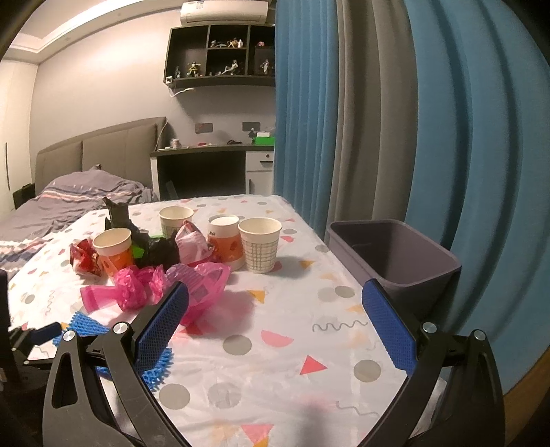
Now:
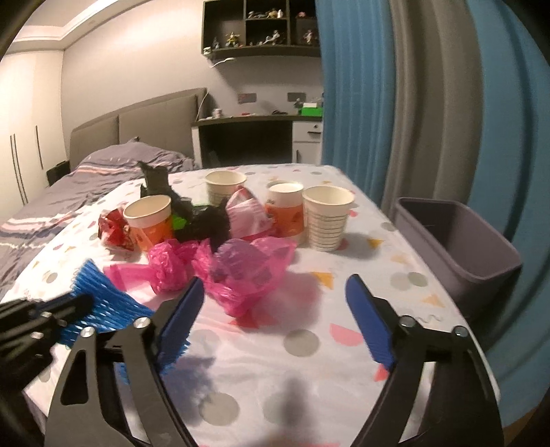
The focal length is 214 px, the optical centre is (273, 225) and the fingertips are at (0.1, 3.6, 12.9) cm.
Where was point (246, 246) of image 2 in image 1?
[186, 269]
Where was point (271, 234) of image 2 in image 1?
[212, 260]
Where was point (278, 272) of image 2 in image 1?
[214, 290]
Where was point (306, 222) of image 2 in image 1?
[243, 249]
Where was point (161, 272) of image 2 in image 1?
[126, 292]
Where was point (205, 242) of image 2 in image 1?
[159, 268]
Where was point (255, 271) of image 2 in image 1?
[193, 288]
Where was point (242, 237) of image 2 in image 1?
[188, 263]
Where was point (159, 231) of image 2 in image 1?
[122, 259]
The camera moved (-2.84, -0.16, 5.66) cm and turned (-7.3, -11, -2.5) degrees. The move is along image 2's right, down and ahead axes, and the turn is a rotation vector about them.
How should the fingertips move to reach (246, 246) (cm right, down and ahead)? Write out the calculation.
In image 1: (186, 269)
Lens distortion: too large to triangulate
Depth by eye ≈ 18.0 cm
Right of the camera = (x - centre x) · depth / focal length = (246 - 273) · 18.0 / 214 = -2.3 cm
Down from the camera = (y - centre y) · depth / focal length = (246 - 225) · 18.0 / 214 = 1.8 cm
Offset = (right, down, depth) - fingertips = (-2.3, 1.8, 18.0) - (0.1, 3.6, 12.9) = (-2.4, -1.8, 5.1) cm
Is that point where the fingertips would close? no
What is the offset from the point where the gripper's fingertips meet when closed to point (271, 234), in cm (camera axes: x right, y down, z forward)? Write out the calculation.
In image 1: (212, 260)
Lens distortion: too large to triangulate
Depth by eye ≈ 27.6 cm
Right of the camera = (x - centre x) · depth / focal length = (271 - 273) · 27.6 / 214 = -0.3 cm
Down from the camera = (y - centre y) · depth / focal length = (234 - 225) · 27.6 / 214 = 1.2 cm
Offset = (right, down, depth) - fingertips = (-0.3, 1.2, 27.6) - (0.1, 3.6, 12.9) = (-0.4, -2.4, 14.7) cm
Is that point where the fingertips would close? no
